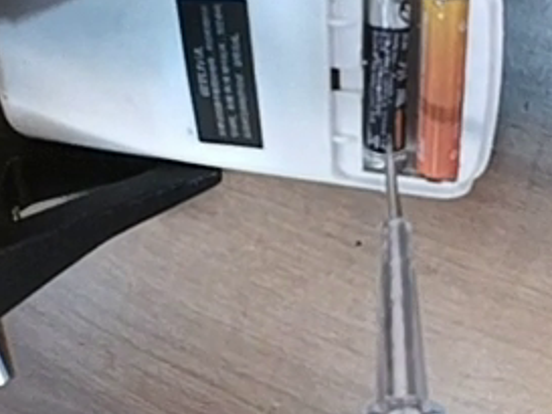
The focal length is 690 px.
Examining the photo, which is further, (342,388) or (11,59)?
(342,388)

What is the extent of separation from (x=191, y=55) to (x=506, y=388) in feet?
0.388

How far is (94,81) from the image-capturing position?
0.533ft

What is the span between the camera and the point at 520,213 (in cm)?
16.1

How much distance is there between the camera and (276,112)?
152 mm

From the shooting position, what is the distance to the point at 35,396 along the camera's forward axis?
23.1 centimetres

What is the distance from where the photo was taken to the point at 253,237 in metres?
0.186

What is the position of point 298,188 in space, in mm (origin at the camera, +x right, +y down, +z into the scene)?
(6, -5, 178)

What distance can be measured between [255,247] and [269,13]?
0.070 metres

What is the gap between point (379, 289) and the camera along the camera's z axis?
0.586ft

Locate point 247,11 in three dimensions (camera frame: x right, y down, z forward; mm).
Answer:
(-7, -41, 141)

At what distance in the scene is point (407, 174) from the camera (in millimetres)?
152

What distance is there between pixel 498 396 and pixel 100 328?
12.2cm

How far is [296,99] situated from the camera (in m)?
0.149

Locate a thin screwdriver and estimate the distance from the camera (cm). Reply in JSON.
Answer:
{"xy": [395, 326], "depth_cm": 9.8}

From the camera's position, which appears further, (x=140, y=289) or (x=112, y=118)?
(x=140, y=289)

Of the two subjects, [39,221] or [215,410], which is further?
[215,410]

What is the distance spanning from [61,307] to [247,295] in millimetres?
67

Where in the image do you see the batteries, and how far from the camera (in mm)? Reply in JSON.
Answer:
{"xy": [415, 79], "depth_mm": 140}
